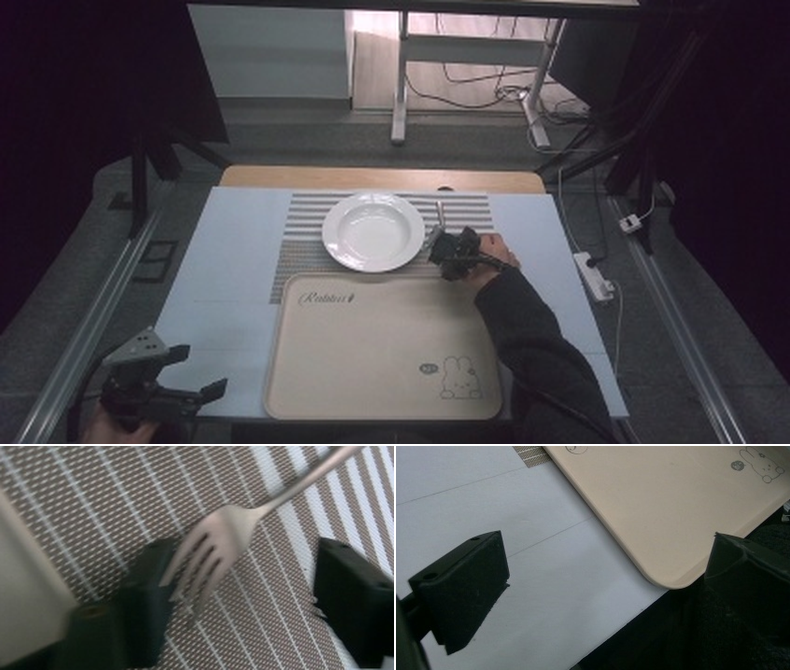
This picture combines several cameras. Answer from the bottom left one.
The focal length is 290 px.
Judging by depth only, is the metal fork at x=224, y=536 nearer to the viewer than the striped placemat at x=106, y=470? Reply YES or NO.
NO
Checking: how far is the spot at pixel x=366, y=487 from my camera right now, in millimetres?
170 mm
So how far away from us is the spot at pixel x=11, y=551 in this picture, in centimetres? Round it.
8 cm
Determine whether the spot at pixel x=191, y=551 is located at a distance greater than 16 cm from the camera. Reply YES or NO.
NO
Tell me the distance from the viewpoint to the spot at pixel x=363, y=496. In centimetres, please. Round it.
17 cm
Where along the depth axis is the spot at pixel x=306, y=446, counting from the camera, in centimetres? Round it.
14 cm
